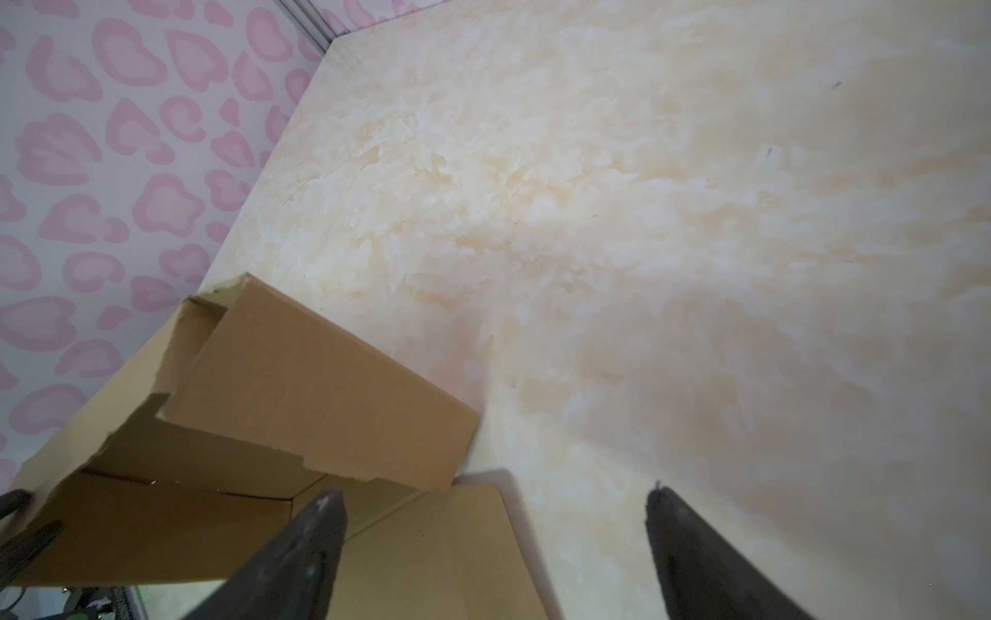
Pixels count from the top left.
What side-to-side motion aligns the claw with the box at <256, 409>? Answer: Around 0.090 meters left.
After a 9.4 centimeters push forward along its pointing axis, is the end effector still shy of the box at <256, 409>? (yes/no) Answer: no
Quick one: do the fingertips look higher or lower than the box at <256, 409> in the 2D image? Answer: In the 2D image, the fingertips appear lower than the box at <256, 409>.
